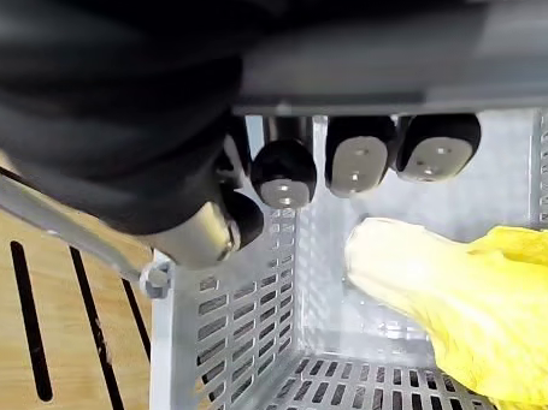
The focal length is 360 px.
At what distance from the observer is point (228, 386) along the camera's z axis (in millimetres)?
247

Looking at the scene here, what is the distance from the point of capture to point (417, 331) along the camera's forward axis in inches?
12.98

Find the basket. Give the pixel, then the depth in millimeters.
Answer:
[218,362], 239 millimeters

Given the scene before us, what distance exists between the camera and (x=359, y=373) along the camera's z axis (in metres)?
0.31

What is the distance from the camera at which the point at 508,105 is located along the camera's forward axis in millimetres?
60

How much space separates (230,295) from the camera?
25.1 centimetres

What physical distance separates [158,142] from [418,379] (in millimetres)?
315

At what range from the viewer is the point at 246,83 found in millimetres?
65

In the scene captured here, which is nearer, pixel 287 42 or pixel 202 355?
pixel 287 42

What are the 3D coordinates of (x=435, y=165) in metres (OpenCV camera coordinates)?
(0.040, -0.010, 0.090)

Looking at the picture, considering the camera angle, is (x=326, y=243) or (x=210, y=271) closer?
(x=210, y=271)

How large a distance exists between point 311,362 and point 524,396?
0.17m

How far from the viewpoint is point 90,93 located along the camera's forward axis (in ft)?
0.16

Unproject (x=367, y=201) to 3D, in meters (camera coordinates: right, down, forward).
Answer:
(0.088, -0.003, 0.340)

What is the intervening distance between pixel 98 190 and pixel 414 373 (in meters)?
0.32

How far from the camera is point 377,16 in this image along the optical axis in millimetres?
58

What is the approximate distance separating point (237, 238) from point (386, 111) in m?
0.06

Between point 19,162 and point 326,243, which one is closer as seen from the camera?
point 19,162

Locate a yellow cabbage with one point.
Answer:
[496,314]
